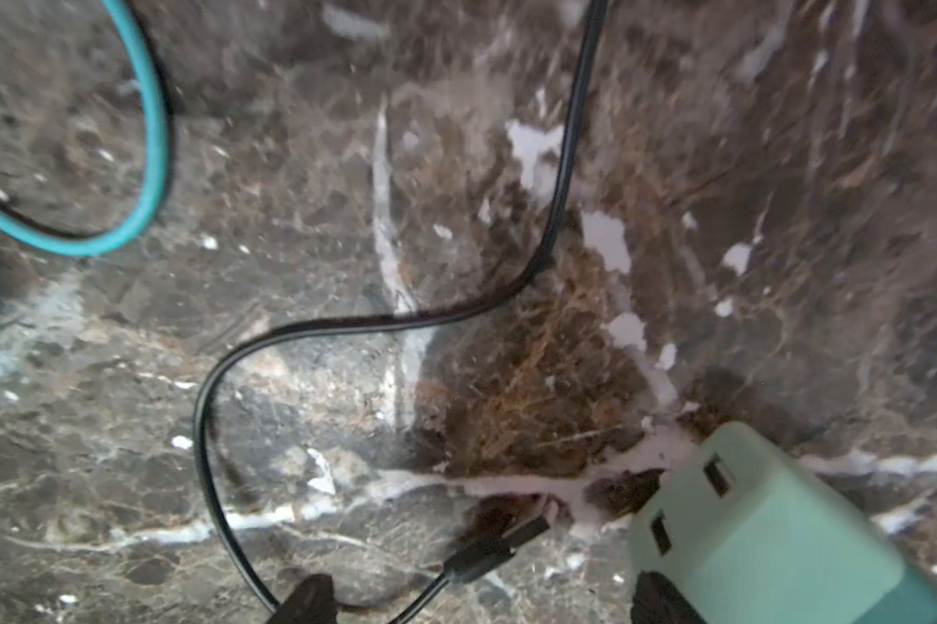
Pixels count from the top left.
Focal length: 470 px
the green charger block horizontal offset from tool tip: 61 millimetres to the right
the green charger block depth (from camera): 91 millimetres
